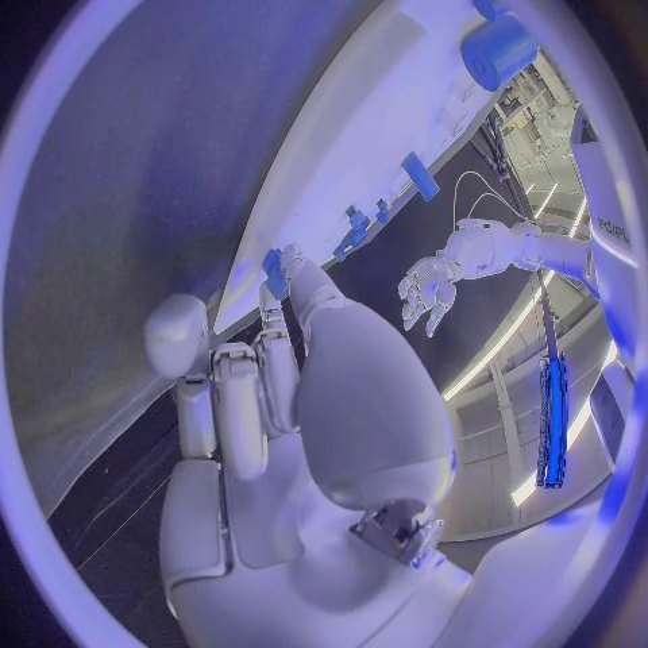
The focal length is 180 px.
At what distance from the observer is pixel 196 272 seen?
85 mm

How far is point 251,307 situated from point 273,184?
147 mm

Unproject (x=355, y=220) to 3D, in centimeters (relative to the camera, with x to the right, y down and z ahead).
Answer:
(2.9, -6.3, 13.1)

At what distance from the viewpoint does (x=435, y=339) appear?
1.07 meters

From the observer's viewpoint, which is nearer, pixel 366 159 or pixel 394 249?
pixel 366 159

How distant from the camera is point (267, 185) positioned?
0.07 metres

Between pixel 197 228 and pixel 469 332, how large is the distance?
4.837 ft

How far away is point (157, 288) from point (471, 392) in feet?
12.29

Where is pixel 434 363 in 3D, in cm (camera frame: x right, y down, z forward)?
(81.9, 23.1, 112.7)

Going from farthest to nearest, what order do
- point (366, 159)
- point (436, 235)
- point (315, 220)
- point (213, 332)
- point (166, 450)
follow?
1. point (436, 235)
2. point (166, 450)
3. point (213, 332)
4. point (315, 220)
5. point (366, 159)

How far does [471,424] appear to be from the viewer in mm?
2062

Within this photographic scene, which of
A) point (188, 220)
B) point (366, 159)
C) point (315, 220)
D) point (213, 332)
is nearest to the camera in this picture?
point (188, 220)

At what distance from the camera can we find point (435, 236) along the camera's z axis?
681mm

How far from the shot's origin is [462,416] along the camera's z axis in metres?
2.28

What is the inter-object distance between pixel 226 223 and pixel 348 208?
0.311 feet

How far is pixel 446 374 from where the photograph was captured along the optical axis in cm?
113.5

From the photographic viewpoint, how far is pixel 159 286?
6.8 centimetres

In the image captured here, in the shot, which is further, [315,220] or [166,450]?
[166,450]

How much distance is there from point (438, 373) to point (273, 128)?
144.9 cm

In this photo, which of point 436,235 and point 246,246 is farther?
point 436,235

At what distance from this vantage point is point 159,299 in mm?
74

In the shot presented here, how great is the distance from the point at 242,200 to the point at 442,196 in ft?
2.78

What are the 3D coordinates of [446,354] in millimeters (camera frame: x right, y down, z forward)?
(900, 177, 1092)
